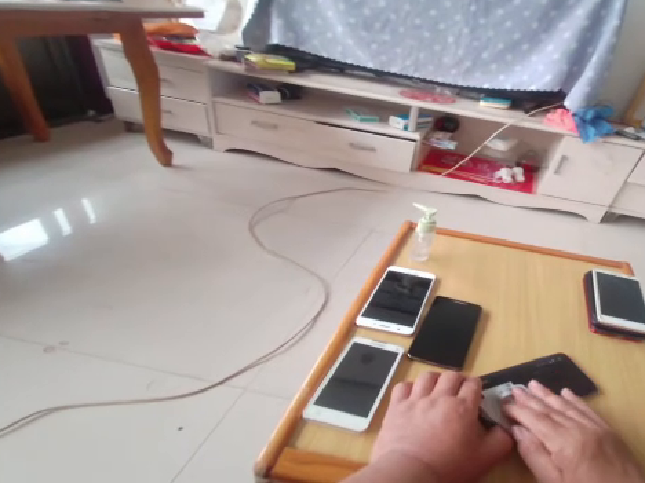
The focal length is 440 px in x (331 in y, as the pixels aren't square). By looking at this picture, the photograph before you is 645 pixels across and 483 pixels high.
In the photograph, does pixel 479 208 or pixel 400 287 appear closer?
pixel 400 287

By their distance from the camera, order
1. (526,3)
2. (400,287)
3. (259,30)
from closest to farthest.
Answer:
1. (400,287)
2. (526,3)
3. (259,30)

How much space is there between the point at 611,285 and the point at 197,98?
6.905 feet

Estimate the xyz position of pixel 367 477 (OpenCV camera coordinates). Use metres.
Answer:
(0.036, 0.220, 0.326)

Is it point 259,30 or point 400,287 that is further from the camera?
point 259,30

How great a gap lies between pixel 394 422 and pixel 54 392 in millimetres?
945

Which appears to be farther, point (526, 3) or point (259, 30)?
point (259, 30)

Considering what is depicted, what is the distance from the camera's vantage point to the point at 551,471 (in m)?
0.36

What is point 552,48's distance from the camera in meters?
1.46

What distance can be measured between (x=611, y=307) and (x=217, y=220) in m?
1.51

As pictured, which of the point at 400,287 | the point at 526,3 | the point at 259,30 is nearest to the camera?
the point at 400,287

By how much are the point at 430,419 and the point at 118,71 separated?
8.007 feet

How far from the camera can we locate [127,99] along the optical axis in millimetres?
2369

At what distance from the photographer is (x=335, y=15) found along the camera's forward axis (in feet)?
5.56

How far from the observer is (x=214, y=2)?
12.266ft

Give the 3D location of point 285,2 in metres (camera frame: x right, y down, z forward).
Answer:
(-0.131, -1.281, 1.807)

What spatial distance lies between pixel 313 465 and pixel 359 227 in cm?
129.8

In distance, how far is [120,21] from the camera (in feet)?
5.12

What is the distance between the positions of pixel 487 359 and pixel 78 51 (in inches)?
110.49

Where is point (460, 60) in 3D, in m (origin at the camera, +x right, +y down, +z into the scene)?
(0.550, -0.976, 1.640)

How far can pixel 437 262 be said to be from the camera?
0.70m

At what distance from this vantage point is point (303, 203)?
6.035 ft

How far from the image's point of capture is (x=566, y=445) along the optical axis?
357 millimetres
